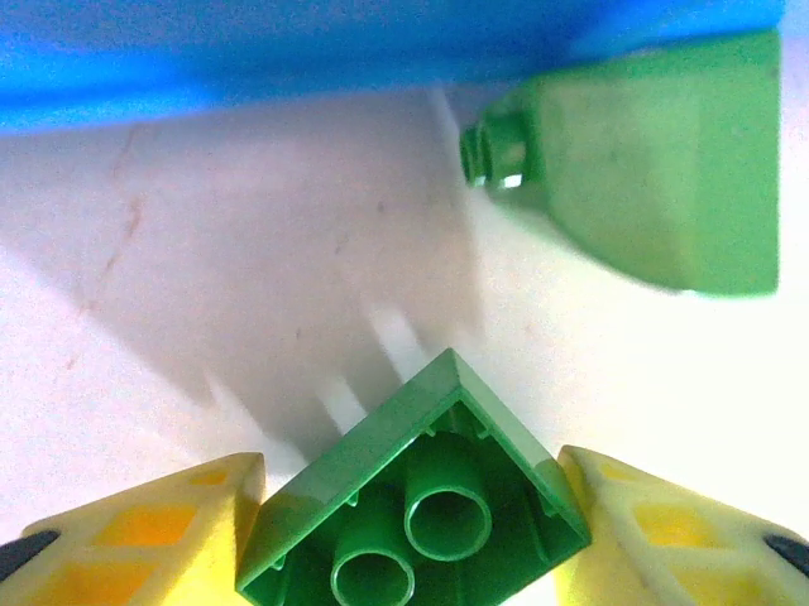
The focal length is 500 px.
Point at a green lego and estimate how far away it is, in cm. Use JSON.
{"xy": [645, 152], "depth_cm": 5.7}
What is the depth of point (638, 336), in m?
0.096
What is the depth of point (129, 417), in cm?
9.5
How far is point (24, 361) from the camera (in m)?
0.091
